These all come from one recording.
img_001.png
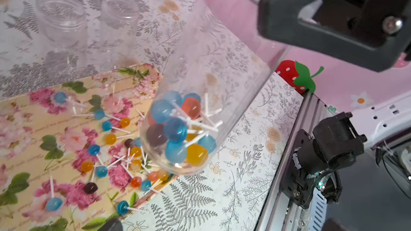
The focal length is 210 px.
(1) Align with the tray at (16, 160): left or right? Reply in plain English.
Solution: I'd say left.
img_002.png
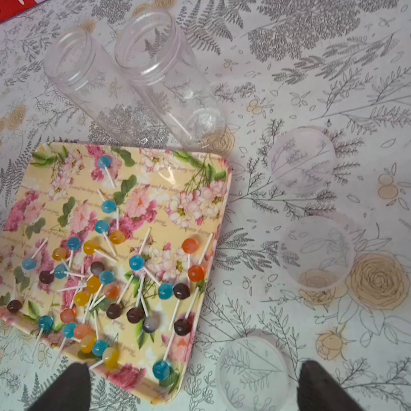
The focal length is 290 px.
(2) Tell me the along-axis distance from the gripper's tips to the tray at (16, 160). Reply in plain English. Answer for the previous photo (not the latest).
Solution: About 13.6cm, forward only.
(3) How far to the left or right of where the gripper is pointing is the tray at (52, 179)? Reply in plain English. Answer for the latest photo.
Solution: It comes to 19.2cm left.
